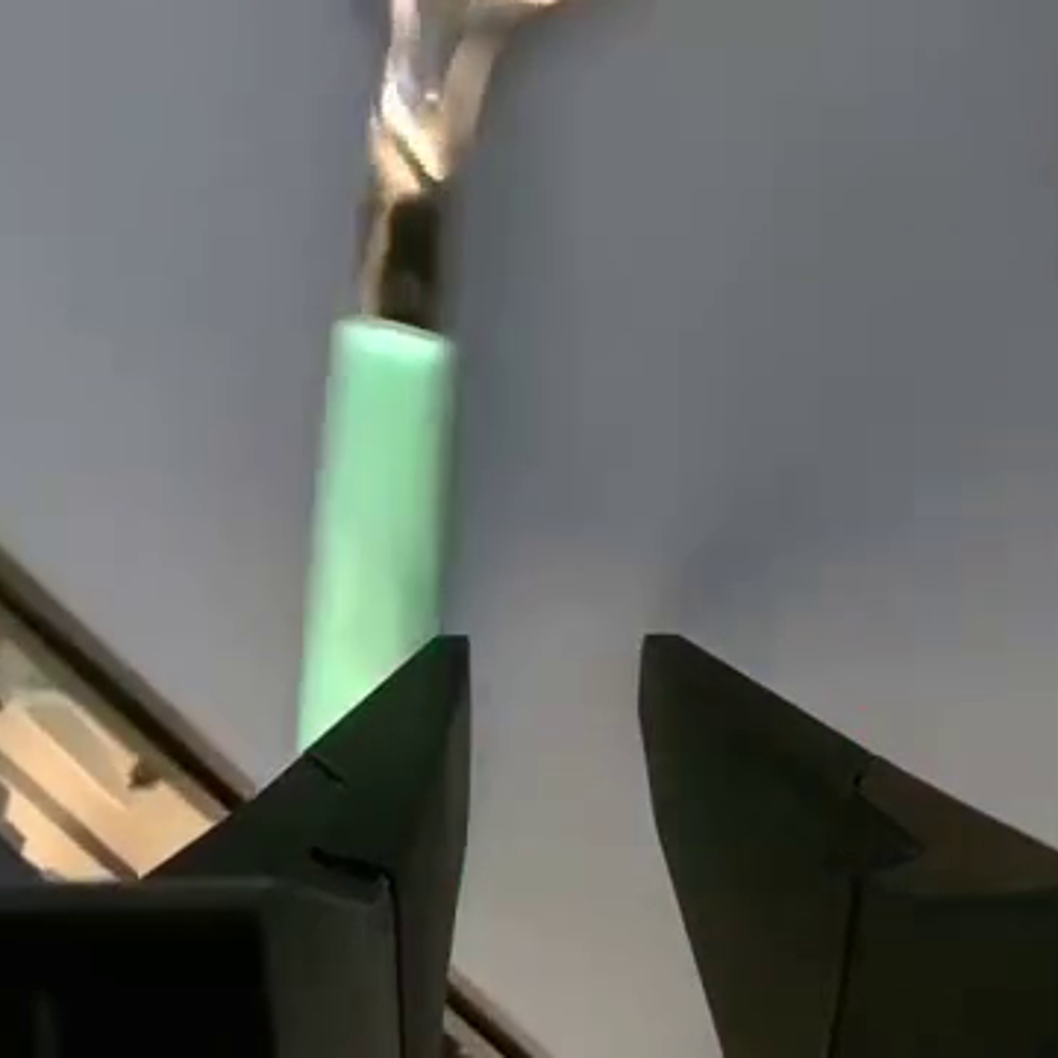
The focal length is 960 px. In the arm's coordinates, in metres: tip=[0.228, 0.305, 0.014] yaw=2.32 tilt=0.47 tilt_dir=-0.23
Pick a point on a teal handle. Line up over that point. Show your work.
Teal handle: at (377, 559)
Where the gripper would land: (616, 617)
Gap right in the picture ≈ -0.029 m
Gap up in the picture ≈ 0.007 m
Picture right, in the arm's axes = (cos(yaw), sin(yaw)) = (cos(2.32), sin(2.32)) = (-0.681, 0.732)
Picture up, in the arm's axes = (-sin(yaw), cos(yaw)) = (-0.732, -0.681)
Move = gap right · picture right + gap up · picture up = -0.029 · (-0.681, 0.732) + 0.007 · (-0.732, -0.681) = (0.015, -0.026) m
Target = tip + move = (0.228, 0.305) + (0.015, -0.026) = (0.243, 0.279) m
Distance to move = √(0.015² + (-0.026)²) = 0.030 m
Lined up already (within 0.02 m)? 0.030 ≥ 0.02, so no
